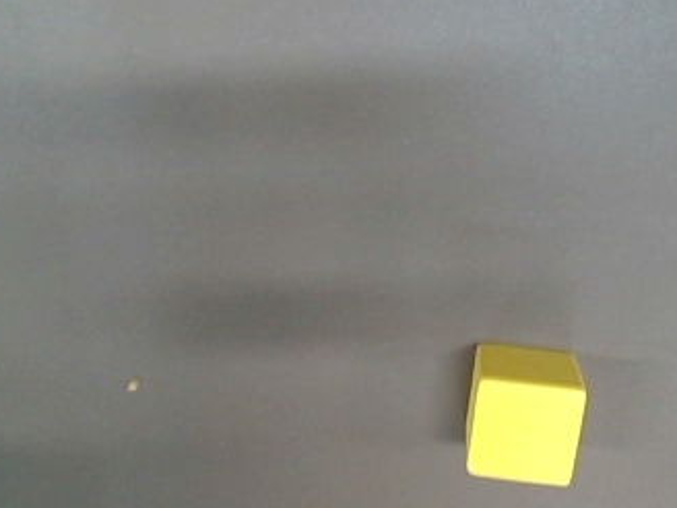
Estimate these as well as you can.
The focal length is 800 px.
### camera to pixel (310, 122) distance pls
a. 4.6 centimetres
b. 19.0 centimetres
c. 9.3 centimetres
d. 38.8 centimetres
d

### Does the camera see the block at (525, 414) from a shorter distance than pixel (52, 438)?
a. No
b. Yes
b

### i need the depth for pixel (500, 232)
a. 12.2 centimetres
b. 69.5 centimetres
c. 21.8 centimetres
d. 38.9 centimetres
d

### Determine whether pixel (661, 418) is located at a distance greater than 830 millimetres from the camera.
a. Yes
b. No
b

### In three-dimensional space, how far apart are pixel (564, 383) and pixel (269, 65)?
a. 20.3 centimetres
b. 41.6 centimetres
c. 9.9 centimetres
a

